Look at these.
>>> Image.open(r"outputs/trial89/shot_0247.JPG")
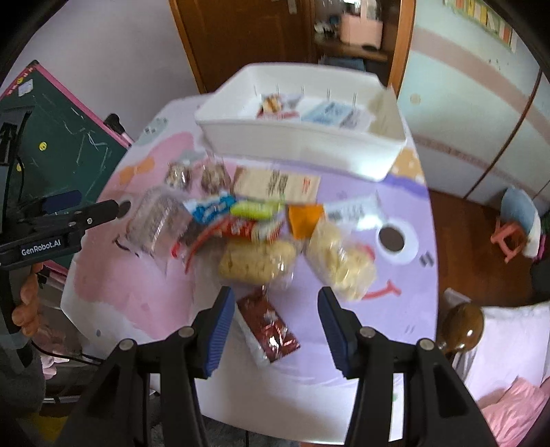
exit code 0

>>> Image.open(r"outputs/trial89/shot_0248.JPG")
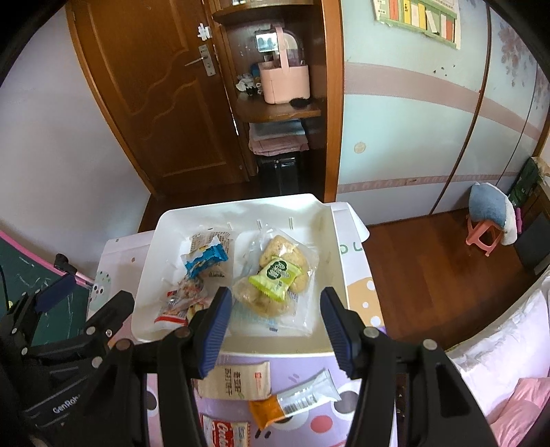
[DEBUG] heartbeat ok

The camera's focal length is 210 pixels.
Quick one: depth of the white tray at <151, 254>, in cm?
31.8cm.
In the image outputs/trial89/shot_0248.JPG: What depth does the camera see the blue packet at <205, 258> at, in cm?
31.6cm.
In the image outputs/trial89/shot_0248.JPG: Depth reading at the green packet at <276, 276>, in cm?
25.9cm.
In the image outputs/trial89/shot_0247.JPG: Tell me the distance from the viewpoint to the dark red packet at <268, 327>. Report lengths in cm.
20.7cm.
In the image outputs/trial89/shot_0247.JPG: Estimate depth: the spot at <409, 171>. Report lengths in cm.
29.3cm.
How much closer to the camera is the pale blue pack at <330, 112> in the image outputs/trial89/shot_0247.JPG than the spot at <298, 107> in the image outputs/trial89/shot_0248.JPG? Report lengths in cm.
31.7cm.
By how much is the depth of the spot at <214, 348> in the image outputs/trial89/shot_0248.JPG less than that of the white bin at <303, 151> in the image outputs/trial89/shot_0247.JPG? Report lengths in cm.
19.9cm.
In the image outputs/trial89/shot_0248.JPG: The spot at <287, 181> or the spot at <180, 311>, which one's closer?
The spot at <180, 311>.
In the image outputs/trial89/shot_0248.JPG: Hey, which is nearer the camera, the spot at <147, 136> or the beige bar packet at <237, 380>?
The beige bar packet at <237, 380>.
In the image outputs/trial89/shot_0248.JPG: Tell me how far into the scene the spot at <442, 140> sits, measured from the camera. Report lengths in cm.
65.5cm.
